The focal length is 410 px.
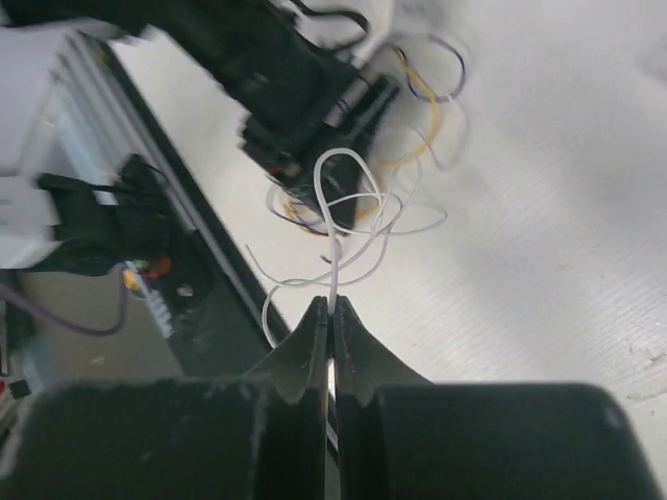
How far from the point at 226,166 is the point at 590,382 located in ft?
1.211

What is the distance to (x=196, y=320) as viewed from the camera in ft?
1.499

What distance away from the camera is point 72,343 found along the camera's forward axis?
0.606 metres

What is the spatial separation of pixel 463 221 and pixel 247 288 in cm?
22.9

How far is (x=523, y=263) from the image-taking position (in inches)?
11.35

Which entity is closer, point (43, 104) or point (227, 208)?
point (227, 208)

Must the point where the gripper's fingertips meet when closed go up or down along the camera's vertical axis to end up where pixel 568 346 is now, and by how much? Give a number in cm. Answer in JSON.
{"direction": "down", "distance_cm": 4.5}

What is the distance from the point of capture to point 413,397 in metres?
0.033

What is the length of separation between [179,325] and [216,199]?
155 mm

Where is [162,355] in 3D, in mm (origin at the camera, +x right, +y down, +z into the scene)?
(-212, 123, 497)

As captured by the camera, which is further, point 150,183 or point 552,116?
point 150,183

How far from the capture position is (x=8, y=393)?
672mm

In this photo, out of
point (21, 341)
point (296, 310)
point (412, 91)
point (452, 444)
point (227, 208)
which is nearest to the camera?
point (452, 444)

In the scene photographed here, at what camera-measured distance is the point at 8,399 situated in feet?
2.208

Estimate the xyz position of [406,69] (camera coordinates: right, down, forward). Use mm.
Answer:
(57, -147, 319)

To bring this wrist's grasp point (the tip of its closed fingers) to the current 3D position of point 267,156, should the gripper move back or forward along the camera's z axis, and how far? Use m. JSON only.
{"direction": "forward", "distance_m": 0.117}

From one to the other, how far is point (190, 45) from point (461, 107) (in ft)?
0.627

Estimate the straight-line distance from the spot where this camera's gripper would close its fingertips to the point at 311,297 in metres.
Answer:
0.236

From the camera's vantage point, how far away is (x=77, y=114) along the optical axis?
0.551 meters

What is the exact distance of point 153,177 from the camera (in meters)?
0.473

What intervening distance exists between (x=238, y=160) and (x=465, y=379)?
0.296 metres

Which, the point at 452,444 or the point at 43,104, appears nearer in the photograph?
the point at 452,444

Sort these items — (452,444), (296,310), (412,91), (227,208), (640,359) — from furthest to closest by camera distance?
(227,208), (296,310), (412,91), (640,359), (452,444)

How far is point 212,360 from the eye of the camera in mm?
452

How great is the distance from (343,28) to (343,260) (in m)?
0.182

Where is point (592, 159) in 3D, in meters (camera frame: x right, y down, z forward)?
(0.168, -0.062, 0.262)

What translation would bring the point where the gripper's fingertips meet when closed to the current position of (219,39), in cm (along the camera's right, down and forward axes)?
(-6.0, -13.3, 6.6)
